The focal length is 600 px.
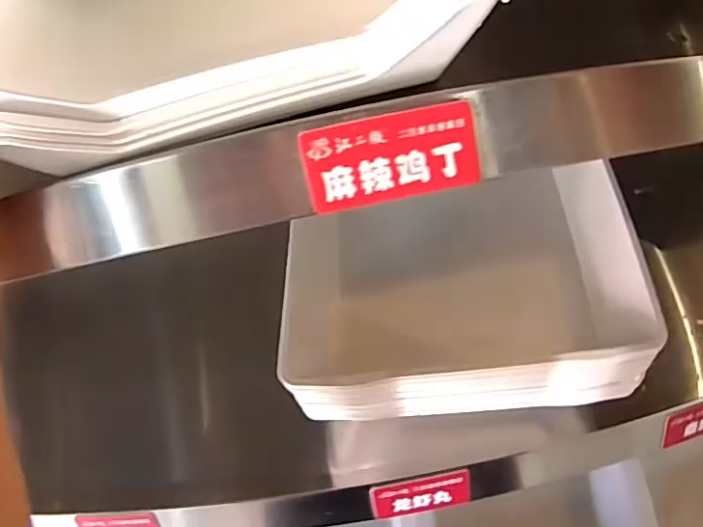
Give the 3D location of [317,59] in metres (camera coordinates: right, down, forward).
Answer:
(-0.013, -0.087, 0.244)

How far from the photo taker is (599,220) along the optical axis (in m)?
0.442

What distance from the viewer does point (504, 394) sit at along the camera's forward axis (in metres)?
0.447

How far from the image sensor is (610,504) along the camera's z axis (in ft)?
2.212

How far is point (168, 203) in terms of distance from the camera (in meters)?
4.164

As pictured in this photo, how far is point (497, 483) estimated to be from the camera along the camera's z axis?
2.334 ft

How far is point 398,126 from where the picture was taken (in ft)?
0.846

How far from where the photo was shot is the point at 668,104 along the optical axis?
39.3cm

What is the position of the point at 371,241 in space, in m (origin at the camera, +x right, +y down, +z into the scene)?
(0.017, -0.018, 0.501)

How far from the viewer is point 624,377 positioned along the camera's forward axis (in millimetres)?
391

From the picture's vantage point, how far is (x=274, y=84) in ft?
0.817
